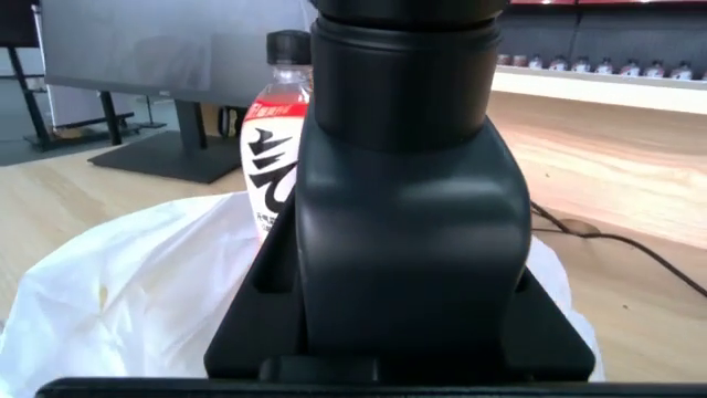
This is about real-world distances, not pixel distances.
direct distance the spot at x=656, y=302–the spot at x=218, y=37:
561 millimetres
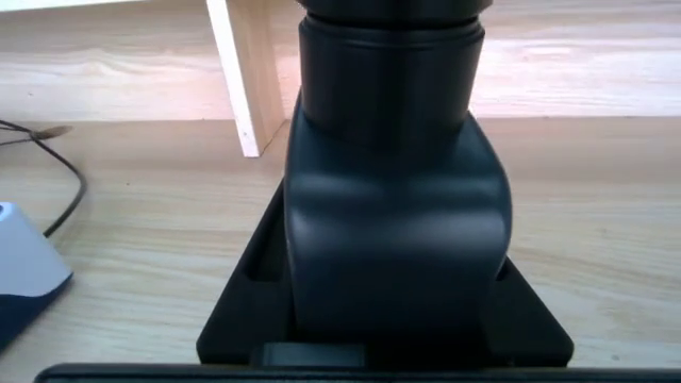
direct distance the spot at x=190, y=261–the spot at x=559, y=56:
406 millimetres
